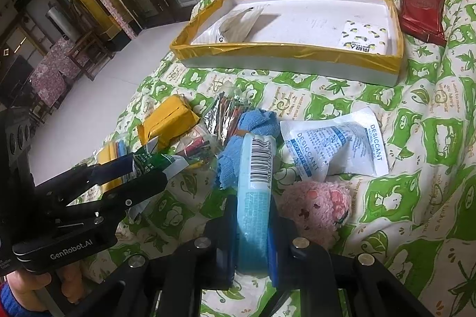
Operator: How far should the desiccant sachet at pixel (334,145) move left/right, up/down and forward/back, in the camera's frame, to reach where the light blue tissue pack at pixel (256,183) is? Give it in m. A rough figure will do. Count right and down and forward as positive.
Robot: -0.06, 0.02, -0.05
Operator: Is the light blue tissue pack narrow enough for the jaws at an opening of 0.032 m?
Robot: Yes
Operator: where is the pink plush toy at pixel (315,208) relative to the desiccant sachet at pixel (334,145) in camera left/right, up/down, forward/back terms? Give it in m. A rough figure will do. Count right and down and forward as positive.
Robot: -0.02, 0.04, -0.02
